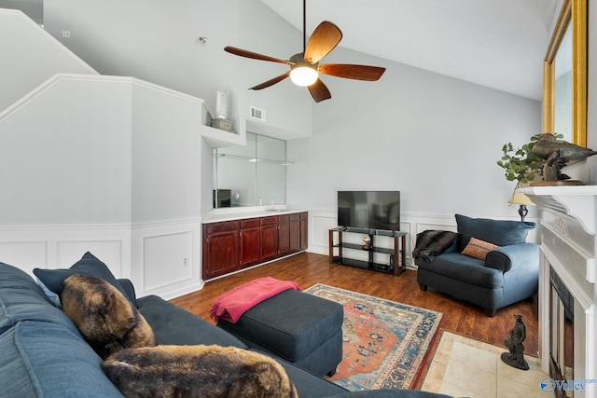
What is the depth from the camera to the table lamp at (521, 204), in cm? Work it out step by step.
Edges: (508, 200), (528, 213)
Physical size parallel to the image plane ≈ 25.6 cm
Size in the image = √((528 - 508)² + (213 - 200)²) = 24 px
Focal length ≈ 260 px
Distance = focal length · physical size / size in the image = 260 · 25.6 / 24 = 277.3 cm
